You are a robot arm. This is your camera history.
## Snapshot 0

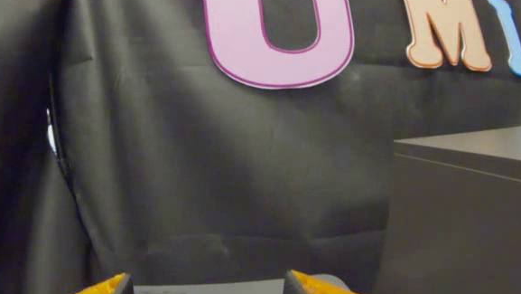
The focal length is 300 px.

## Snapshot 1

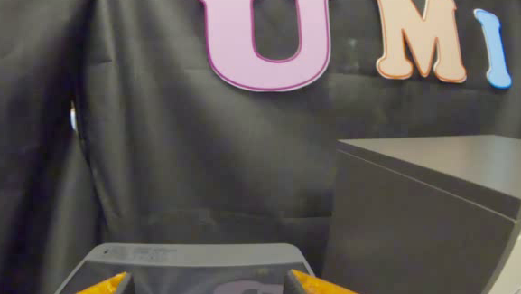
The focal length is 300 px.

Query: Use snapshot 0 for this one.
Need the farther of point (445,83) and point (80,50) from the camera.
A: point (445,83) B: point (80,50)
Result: A
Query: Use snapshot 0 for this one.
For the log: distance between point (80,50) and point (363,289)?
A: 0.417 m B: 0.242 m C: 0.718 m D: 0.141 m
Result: C
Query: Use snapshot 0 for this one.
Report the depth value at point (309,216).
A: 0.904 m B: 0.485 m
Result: B
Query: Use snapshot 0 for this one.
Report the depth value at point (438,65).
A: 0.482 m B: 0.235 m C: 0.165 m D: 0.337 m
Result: A
